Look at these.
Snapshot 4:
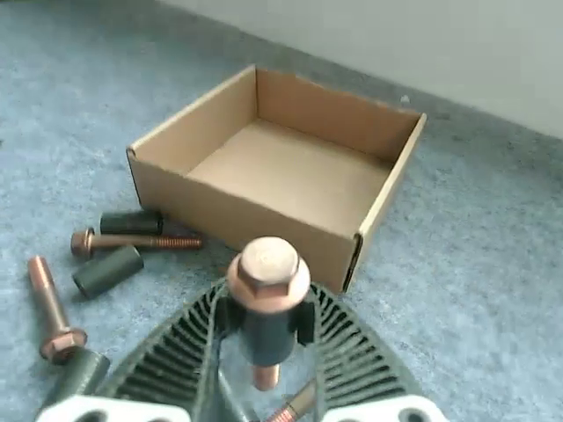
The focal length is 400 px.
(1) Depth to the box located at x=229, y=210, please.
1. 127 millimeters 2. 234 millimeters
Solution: 2
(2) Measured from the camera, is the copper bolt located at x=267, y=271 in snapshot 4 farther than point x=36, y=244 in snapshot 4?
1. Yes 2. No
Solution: 2
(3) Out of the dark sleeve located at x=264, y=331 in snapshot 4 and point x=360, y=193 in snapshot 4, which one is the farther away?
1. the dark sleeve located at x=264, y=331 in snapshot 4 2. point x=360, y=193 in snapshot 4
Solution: 2
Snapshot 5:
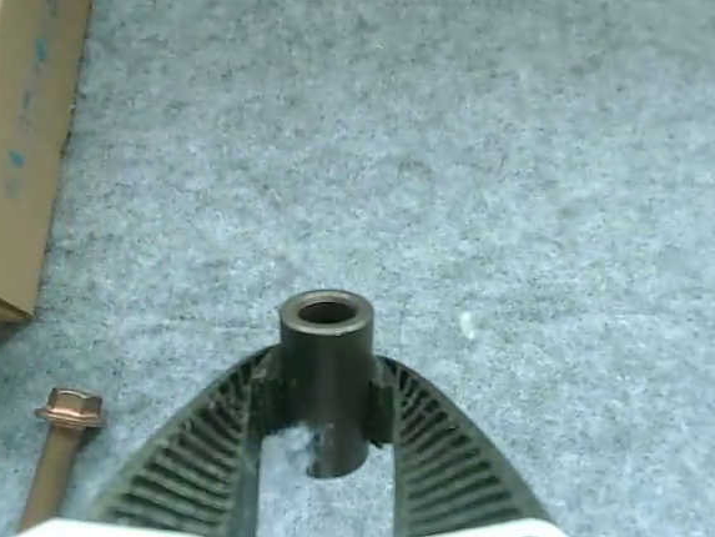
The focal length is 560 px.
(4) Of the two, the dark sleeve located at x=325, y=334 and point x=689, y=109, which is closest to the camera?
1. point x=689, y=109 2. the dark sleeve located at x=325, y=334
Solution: 2
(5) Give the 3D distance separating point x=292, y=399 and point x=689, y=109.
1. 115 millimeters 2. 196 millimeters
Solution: 2
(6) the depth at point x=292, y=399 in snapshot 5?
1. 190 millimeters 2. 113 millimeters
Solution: 2
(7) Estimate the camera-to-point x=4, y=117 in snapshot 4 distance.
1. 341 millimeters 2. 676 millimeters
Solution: 1
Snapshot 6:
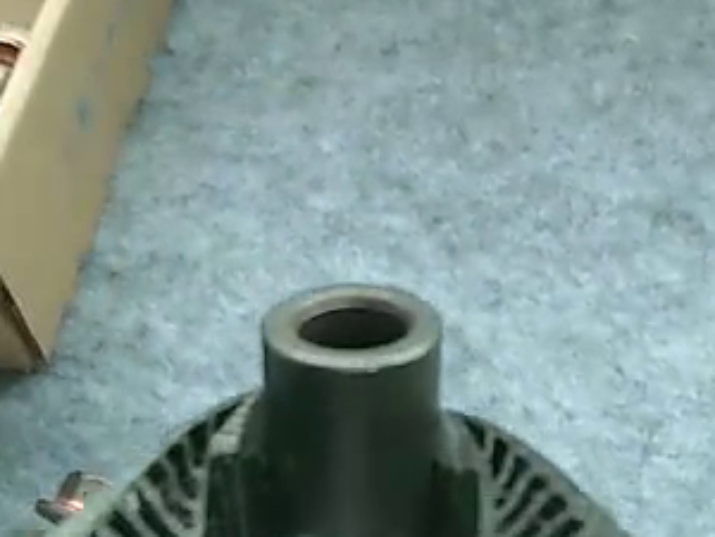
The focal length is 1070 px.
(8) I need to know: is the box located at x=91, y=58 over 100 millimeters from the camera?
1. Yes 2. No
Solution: 1
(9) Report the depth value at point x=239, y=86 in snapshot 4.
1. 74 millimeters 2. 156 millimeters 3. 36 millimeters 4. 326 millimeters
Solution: 4
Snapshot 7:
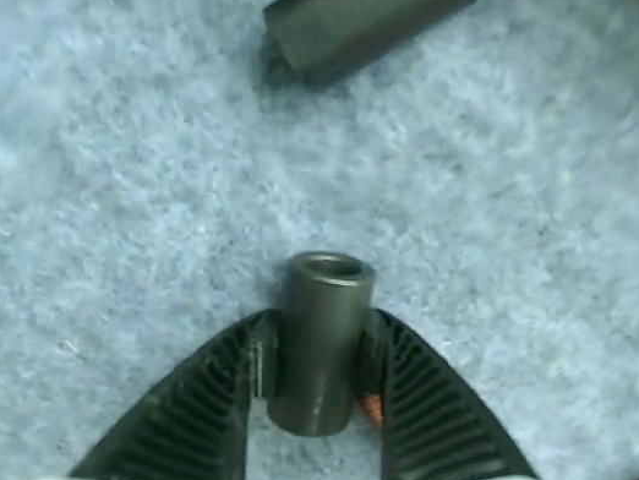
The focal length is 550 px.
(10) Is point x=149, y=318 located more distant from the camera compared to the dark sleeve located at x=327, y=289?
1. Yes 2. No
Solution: 1
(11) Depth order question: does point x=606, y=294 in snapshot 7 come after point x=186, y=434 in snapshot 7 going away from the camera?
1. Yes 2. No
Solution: 1
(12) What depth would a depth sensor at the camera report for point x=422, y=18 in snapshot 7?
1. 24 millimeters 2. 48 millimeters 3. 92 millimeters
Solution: 3
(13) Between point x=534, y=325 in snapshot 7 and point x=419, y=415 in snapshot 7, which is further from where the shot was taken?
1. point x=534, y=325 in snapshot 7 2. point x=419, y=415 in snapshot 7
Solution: 1
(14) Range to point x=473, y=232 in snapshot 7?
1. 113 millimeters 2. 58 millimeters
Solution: 1
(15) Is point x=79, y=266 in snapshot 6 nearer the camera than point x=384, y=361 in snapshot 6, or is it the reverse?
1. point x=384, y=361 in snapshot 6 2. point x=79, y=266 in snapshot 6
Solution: 1
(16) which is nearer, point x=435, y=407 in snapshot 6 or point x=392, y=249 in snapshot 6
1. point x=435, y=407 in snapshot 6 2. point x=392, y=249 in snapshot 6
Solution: 1
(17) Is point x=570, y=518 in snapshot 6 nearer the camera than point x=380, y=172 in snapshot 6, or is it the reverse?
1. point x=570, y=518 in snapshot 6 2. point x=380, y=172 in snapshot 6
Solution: 1
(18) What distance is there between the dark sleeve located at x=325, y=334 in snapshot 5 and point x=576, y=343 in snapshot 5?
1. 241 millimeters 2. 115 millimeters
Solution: 2
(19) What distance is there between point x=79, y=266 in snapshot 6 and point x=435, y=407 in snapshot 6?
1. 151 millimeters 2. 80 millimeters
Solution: 1
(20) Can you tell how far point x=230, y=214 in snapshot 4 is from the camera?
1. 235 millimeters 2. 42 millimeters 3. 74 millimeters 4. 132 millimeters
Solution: 1
